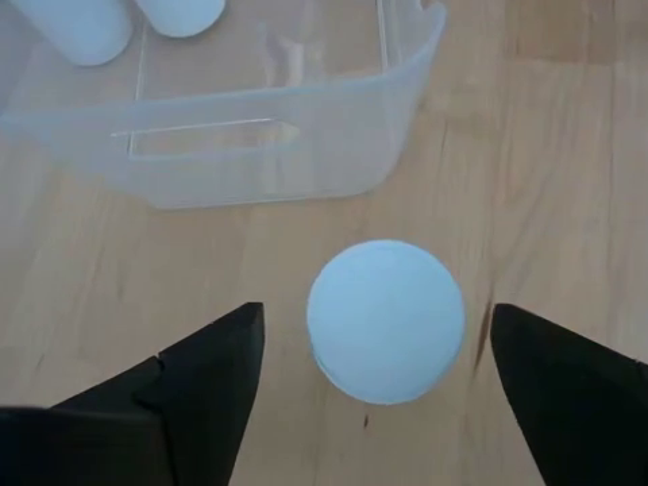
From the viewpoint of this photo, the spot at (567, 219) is 17.2 cm away.
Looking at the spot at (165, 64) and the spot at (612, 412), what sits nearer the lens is the spot at (612, 412).
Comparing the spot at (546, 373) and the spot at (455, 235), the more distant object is the spot at (455, 235).
